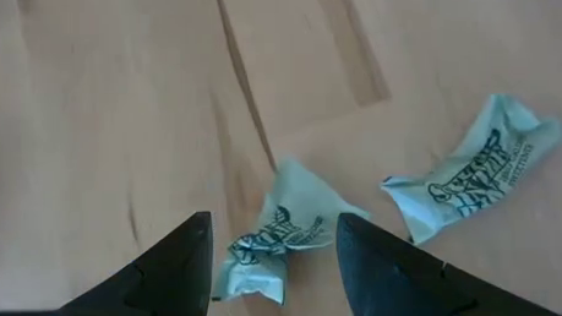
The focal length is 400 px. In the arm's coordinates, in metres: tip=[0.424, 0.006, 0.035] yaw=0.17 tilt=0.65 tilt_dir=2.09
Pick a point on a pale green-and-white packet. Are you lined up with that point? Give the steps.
Pale green-and-white packet: pixel (509, 140)
Spot straight below the gripper: (284, 233)
Gap right in the image ≈ 0.067 m
Gap up in the image ≈ 0.025 m
Image right, in the arm's axes = (cos(yaw), sin(yaw)) = (cos(0.17), sin(0.17)) = (0.986, 0.169)
Image up, in the arm's axes = (-sin(yaw), cos(yaw)) = (-0.169, 0.986)
Move = gap right · image right + gap up · image up = 0.067 · (0.986, 0.169) + 0.025 · (-0.169, 0.986) = (0.062, 0.036) m
New position = tip + move = (0.424, 0.006) + (0.062, 0.036) = (0.486, 0.042) m
Length of the move = √(0.062² + 0.036²) = 0.072 m
Lined up (within 0.02 m)? 0.072 ≥ 0.02, so no
